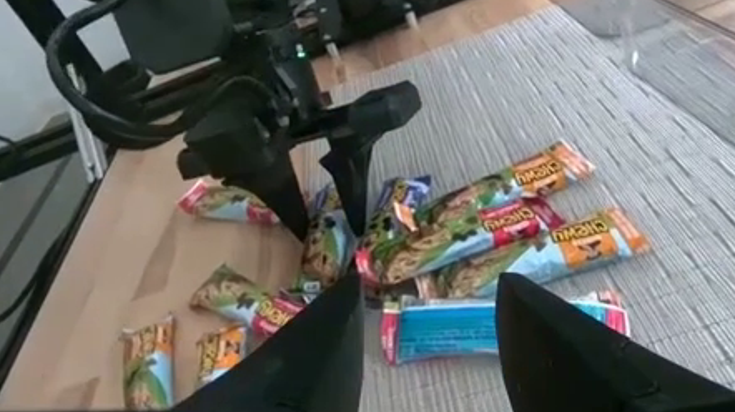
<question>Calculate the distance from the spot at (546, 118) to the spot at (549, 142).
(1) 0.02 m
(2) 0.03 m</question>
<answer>2</answer>
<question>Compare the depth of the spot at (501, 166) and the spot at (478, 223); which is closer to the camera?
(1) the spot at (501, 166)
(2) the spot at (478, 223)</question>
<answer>2</answer>
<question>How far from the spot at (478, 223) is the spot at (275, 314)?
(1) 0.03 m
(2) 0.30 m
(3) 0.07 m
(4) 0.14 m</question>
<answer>4</answer>
